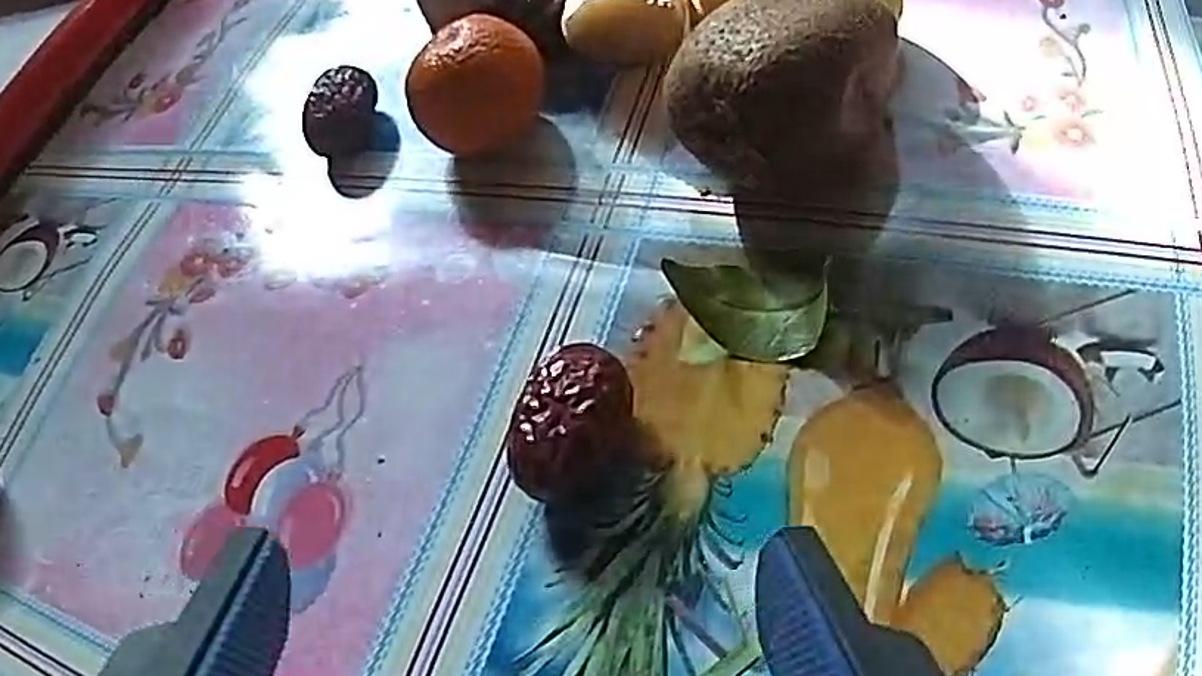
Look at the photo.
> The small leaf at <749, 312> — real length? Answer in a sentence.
End to end, the small leaf at <749, 312> spans about 3.1 cm.
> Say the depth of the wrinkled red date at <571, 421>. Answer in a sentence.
The distance between the camera and the wrinkled red date at <571, 421> comes out to 16.1 cm.
